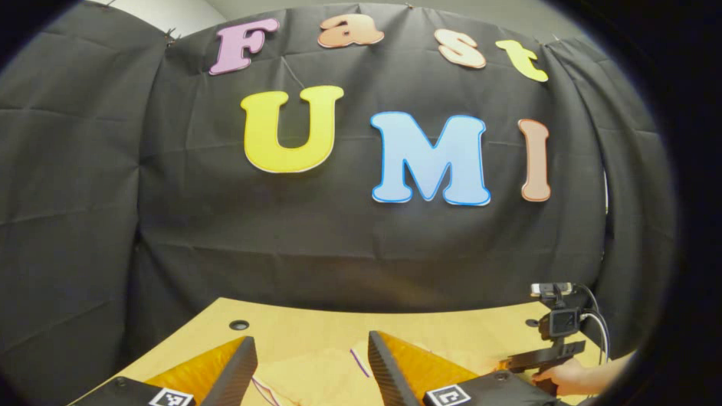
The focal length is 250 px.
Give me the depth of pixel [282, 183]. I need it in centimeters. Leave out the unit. 75
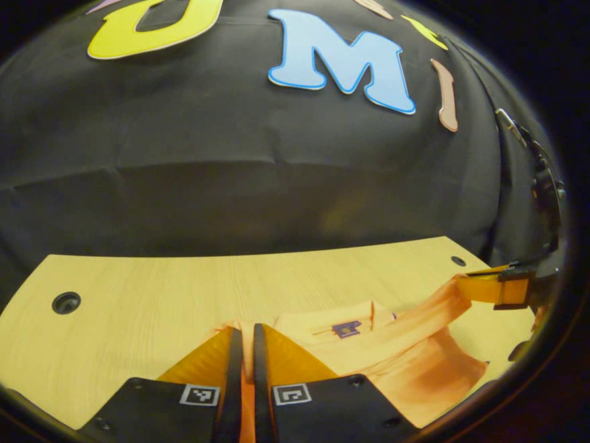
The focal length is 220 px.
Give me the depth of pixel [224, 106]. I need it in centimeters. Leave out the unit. 33
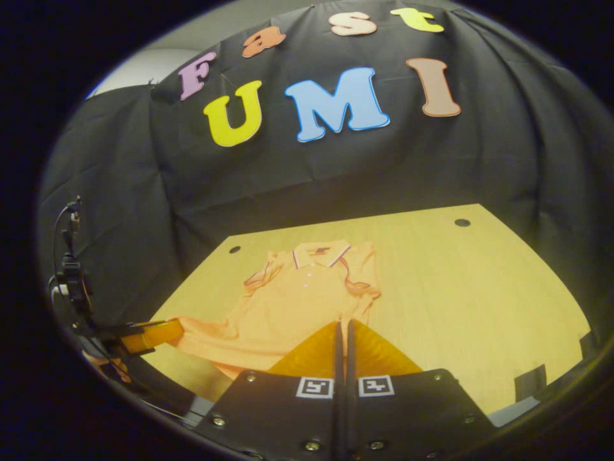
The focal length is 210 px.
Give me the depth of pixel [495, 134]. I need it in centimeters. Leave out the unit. 40
